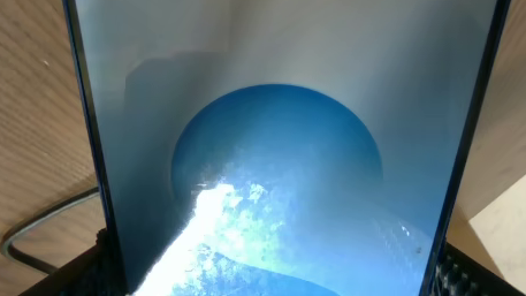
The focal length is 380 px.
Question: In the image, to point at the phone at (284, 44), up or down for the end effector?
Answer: Up, as the camera sees it.

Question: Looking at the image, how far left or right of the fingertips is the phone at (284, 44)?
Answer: Roughly 0.3 cm right for the phone at (284, 44).

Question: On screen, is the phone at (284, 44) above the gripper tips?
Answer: Yes.

